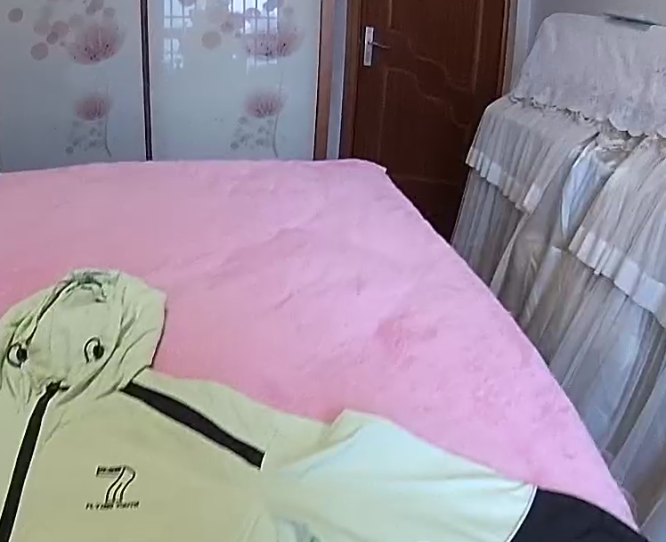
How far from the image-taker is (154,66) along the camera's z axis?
6.880ft

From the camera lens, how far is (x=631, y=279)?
113.5 cm

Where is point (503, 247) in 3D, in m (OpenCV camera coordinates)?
(0.583, -0.101, 1.806)

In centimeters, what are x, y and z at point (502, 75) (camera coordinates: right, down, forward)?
(103.4, -117.9, 298.5)

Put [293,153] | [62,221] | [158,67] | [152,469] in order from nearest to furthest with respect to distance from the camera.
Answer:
[152,469]
[62,221]
[158,67]
[293,153]

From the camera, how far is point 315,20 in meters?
2.14

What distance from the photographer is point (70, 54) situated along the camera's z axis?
6.561ft

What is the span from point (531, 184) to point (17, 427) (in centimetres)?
152.7

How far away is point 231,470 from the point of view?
491 mm

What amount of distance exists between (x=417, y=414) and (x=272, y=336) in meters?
0.23

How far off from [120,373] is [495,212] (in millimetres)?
1591

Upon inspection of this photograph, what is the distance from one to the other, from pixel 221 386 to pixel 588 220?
108.2cm

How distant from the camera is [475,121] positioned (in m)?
3.08

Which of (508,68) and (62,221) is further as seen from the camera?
(508,68)

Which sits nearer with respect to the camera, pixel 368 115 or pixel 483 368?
pixel 483 368

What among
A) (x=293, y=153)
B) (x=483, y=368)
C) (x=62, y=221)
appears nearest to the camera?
(x=483, y=368)

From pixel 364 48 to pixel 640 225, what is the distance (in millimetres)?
2053

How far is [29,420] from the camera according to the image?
1.704 feet

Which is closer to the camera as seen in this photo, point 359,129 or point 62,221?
point 62,221

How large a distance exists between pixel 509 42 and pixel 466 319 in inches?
103.66

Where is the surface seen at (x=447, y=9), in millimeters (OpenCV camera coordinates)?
(706, -1488, 2795)

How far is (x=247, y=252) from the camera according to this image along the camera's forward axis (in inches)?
40.01

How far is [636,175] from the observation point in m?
1.20
